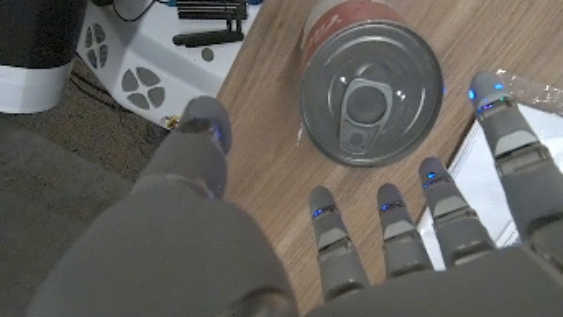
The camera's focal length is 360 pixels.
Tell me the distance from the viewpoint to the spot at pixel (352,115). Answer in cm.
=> 16.6 cm
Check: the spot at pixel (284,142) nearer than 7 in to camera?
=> no
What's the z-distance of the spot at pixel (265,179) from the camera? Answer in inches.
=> 12.4 in
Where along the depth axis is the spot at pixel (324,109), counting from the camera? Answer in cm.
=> 16.8 cm
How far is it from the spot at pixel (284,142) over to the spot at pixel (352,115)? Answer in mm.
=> 134 mm
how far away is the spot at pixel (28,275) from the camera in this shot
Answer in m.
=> 0.994 m
